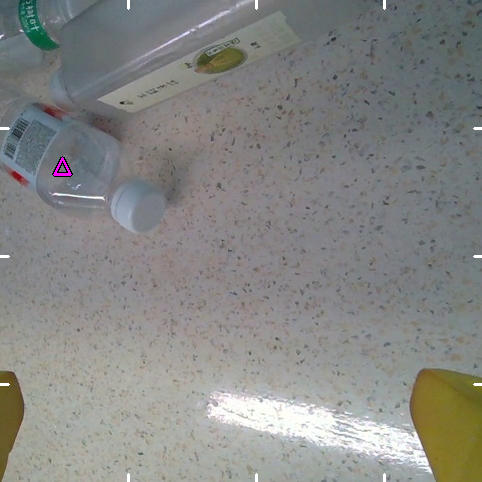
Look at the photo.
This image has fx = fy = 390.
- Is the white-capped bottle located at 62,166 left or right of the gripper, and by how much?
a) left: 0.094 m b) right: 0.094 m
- a
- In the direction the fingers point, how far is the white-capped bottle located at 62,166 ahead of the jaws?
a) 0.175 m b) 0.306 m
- a
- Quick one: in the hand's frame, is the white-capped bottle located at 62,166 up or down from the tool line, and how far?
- Up: 0.008 m
